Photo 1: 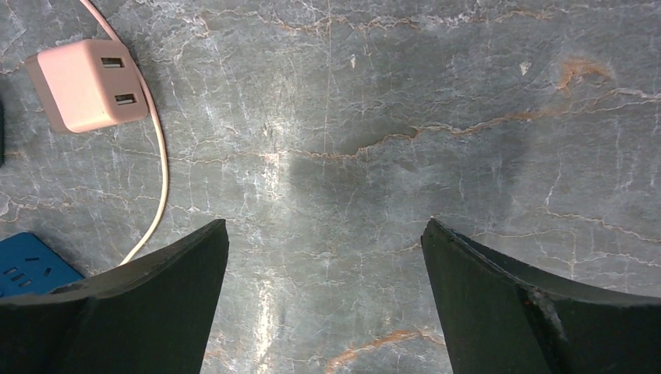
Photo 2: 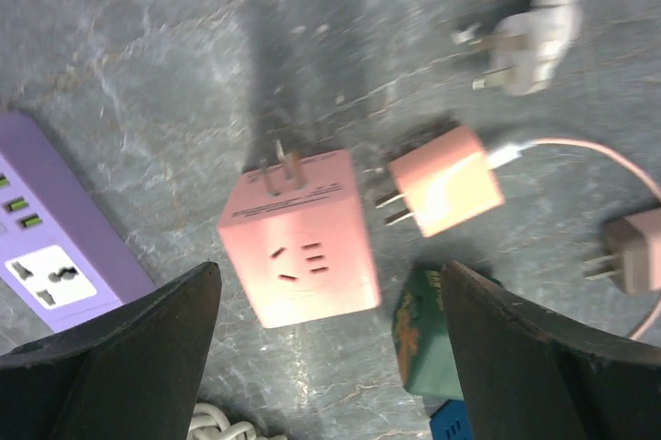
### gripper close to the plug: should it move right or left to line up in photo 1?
left

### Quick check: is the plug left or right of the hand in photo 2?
right

